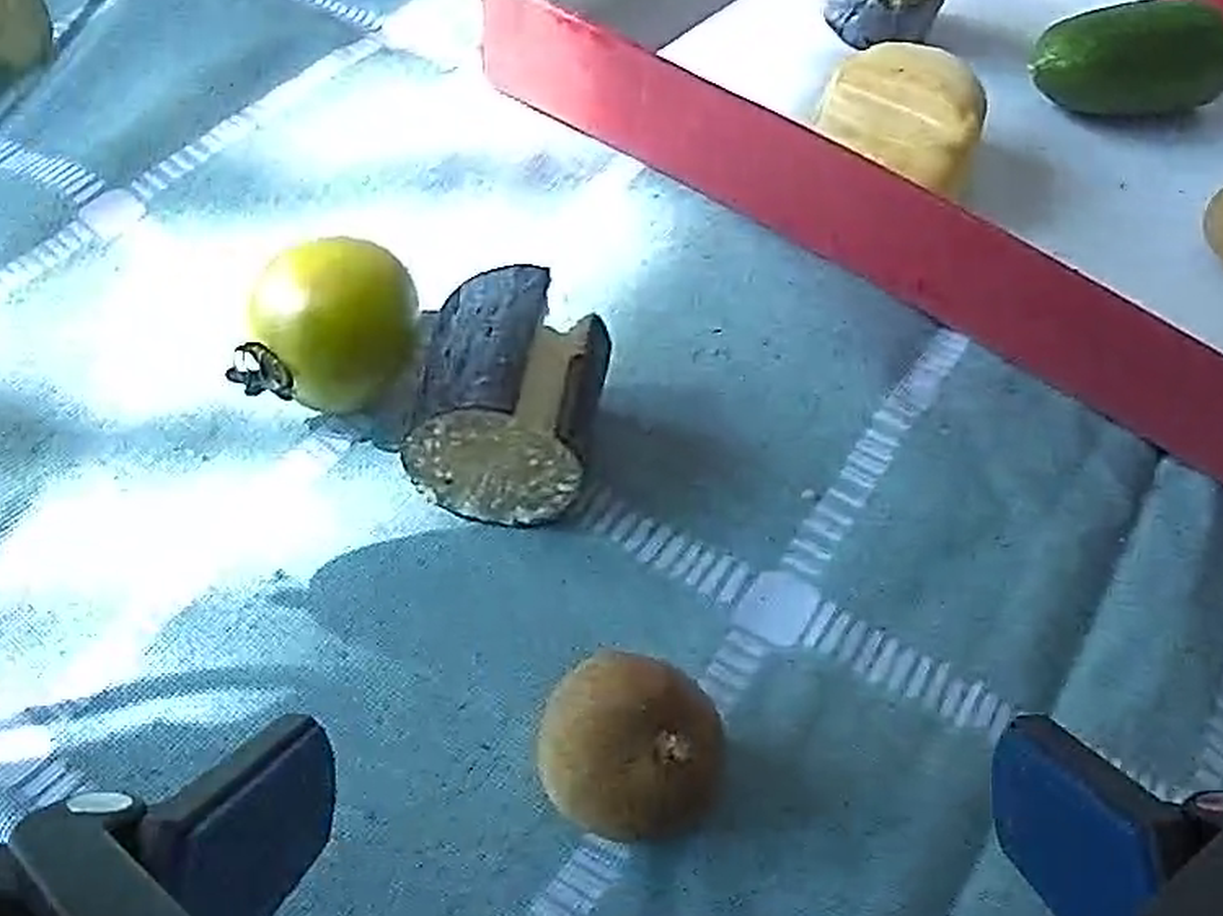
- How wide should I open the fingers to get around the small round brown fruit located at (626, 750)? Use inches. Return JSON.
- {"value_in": 1.1}
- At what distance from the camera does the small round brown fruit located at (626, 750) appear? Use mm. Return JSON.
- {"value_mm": 176}
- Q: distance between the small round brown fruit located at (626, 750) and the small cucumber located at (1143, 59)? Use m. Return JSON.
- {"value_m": 0.253}
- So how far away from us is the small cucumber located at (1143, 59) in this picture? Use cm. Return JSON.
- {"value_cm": 31.8}
